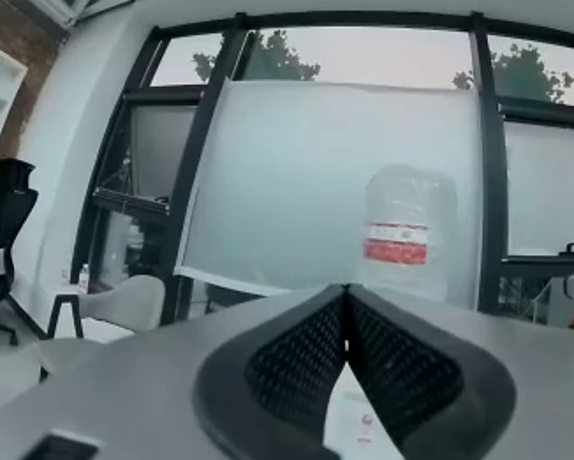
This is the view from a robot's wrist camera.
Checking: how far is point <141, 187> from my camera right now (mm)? 1834 mm.
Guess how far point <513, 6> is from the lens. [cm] 84.5 cm.
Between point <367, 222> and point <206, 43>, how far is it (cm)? 199.8 cm.
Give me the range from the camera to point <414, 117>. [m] 1.205 m.
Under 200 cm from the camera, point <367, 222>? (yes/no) Yes.
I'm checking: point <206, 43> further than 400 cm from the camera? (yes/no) No.
